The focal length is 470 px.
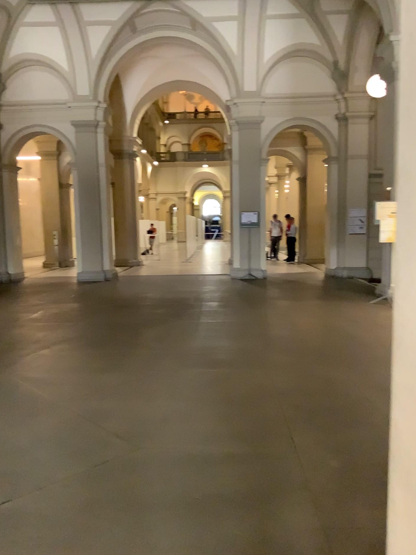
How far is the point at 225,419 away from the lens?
3.48 m

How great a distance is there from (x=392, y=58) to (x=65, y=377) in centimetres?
414

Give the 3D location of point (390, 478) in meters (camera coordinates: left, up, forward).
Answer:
(-0.40, -0.44, 1.03)

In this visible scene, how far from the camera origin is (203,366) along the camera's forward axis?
4757 mm

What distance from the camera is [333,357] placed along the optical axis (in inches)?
195

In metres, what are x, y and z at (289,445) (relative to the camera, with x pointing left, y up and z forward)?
(-0.53, -1.09, 3.05)

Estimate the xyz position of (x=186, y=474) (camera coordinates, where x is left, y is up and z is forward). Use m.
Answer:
(0.13, -1.13, 2.72)

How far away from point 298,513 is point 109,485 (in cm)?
103

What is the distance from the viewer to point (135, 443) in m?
3.11

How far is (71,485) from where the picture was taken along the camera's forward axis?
262 cm

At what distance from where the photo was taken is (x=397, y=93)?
3.20 feet

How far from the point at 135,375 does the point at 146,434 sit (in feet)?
4.35

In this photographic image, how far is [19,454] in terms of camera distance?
3.00 m

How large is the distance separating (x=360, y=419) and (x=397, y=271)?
2763 millimetres

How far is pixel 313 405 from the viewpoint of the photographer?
3717 mm

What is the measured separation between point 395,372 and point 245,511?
1.67 m

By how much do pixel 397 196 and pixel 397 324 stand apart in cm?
27

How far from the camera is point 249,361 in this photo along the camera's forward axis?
4.87 metres
